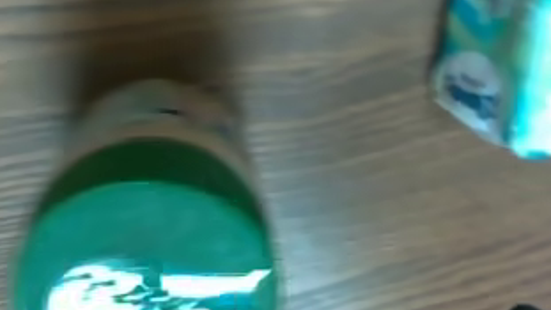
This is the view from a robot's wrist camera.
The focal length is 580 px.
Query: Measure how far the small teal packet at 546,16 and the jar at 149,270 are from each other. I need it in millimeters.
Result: Around 126 mm, point to point.
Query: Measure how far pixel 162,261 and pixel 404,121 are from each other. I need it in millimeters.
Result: Around 130 mm, point to point.
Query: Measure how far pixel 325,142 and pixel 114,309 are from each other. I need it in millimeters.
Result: Around 119 mm, point to point.
